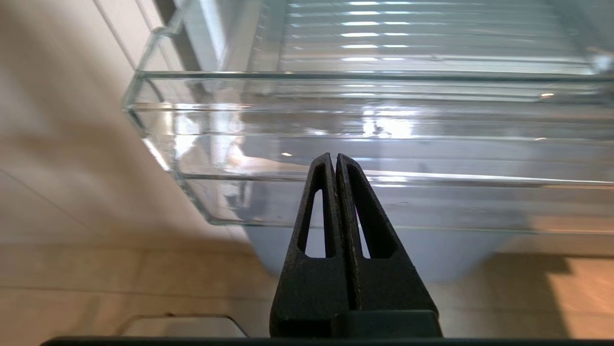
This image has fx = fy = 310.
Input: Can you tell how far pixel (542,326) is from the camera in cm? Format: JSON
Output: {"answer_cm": 91.9}
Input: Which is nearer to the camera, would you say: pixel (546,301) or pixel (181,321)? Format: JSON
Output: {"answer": "pixel (181,321)"}
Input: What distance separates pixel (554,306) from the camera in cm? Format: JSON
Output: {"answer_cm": 94.4}
